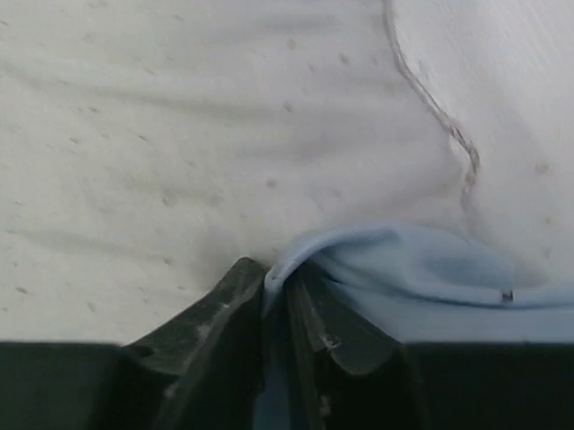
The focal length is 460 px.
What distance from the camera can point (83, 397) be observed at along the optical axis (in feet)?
0.10

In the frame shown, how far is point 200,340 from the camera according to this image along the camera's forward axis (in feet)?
0.26

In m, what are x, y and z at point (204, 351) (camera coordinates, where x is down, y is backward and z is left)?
(0.022, -0.073, 0.013)

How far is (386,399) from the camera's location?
3.4 centimetres

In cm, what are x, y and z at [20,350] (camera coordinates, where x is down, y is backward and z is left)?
(1.0, -3.3, 1.9)

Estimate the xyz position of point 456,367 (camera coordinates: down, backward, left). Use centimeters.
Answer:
(1.1, -3.3, -1.2)

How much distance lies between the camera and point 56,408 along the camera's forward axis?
1.19 inches

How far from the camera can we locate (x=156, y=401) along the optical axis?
0.140 ft

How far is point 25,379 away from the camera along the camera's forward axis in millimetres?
32

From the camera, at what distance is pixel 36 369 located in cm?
3.2

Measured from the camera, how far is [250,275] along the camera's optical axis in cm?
12.3

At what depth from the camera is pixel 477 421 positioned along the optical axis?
0.100 feet
